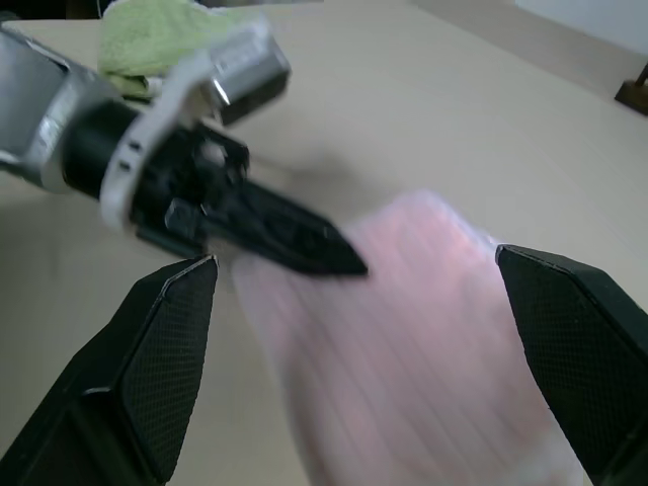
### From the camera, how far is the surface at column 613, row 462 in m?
0.063 metres

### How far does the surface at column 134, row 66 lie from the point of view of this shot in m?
0.370 metres

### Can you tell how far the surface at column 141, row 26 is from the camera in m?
0.400 metres

